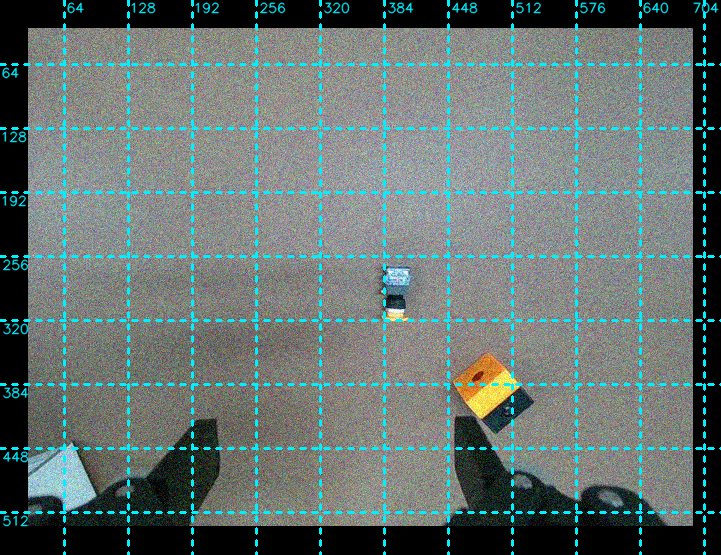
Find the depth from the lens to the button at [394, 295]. 58.0 cm
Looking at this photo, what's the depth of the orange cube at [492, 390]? 54.3 cm
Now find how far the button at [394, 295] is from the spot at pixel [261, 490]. 37.9 cm
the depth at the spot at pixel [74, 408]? 60.2 cm
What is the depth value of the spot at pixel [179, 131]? 55.1 cm
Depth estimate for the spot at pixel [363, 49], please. 54.2 cm
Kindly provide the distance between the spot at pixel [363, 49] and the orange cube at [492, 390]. 49.6 cm
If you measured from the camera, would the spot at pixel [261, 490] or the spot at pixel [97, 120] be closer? the spot at pixel [97, 120]
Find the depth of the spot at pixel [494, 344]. 61.0 cm
